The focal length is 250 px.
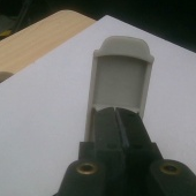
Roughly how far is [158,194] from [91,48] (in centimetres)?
36.6

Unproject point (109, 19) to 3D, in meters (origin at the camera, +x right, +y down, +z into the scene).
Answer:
(0.021, -0.151, 0.492)

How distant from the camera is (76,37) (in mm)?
434

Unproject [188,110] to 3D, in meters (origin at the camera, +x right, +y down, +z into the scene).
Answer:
(0.121, 0.017, 0.337)

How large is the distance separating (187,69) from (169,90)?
2.53 inches

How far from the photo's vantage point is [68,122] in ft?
0.988

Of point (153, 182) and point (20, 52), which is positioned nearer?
point (153, 182)

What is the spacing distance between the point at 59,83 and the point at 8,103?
7.4cm

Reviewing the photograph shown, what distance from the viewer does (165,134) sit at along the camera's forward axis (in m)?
0.303

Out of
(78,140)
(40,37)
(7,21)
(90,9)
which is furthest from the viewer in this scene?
(7,21)

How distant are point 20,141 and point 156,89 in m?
0.200

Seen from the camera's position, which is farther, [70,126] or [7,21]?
[7,21]

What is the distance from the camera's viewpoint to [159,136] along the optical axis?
30.0cm

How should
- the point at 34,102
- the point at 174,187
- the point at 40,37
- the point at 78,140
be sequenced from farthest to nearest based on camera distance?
1. the point at 40,37
2. the point at 34,102
3. the point at 78,140
4. the point at 174,187

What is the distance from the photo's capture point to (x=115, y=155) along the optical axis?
3.19 inches

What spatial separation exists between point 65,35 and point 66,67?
0.404 ft

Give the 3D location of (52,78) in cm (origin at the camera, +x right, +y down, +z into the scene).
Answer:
(-6.4, -2.6, 35.4)

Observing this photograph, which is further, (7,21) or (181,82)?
(7,21)

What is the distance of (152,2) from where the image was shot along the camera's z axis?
1.695 ft

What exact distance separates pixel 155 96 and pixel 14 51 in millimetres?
243

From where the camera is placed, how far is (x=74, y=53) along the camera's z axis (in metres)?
0.400

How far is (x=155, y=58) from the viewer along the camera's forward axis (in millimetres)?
414

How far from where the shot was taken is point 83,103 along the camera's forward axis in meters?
0.327
